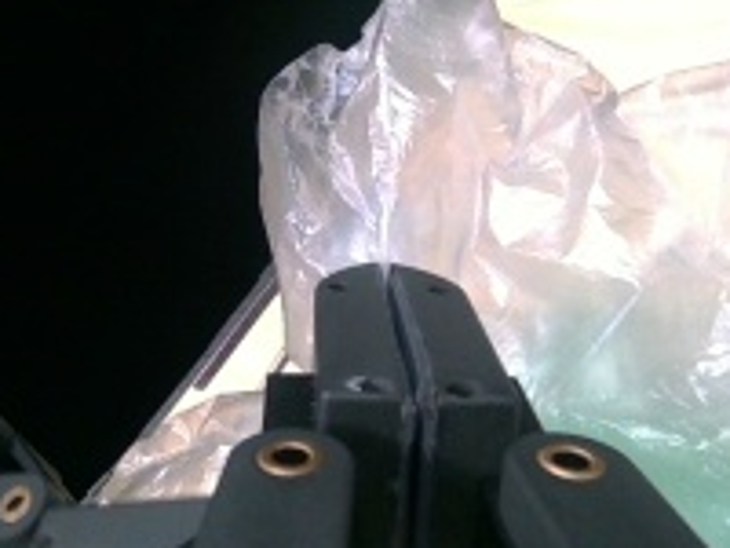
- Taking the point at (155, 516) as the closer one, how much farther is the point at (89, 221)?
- 90.6 centimetres
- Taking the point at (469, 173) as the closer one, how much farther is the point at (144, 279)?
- 88.5 centimetres
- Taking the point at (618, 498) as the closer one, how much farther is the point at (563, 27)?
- 35.4 centimetres
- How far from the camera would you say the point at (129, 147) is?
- 98.3 centimetres
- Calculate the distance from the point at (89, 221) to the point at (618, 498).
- 99.4 centimetres
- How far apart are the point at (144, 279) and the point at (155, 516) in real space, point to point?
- 100.9 centimetres
